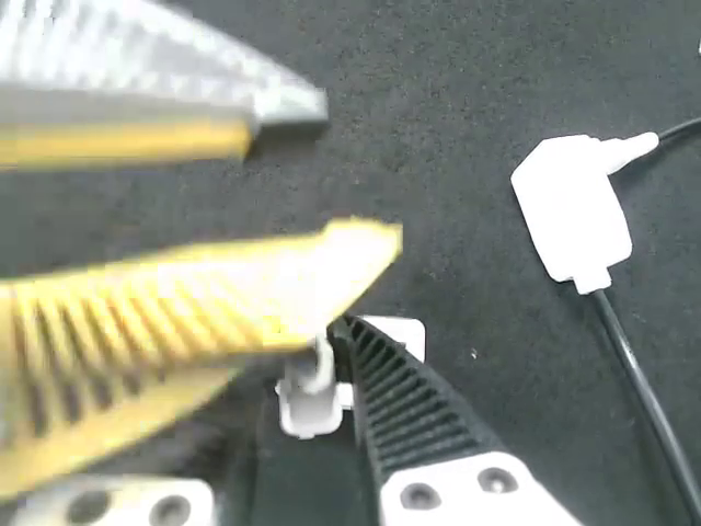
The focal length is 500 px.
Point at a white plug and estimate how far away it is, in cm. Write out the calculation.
Pixel: (571, 207)
Endpoints: (555, 279), (591, 137)
Span in the image = √((591 − 555)² + (279 − 137)²) = 146 px
Actual span ≈ 5.3 cm
Distance from the camera = focal length × actual span ÷ span in the image = 500 × 5.3 ÷ 146 = 18.2 cm
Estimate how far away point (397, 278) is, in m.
0.193
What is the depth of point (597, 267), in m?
0.171
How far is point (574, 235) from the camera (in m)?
0.175
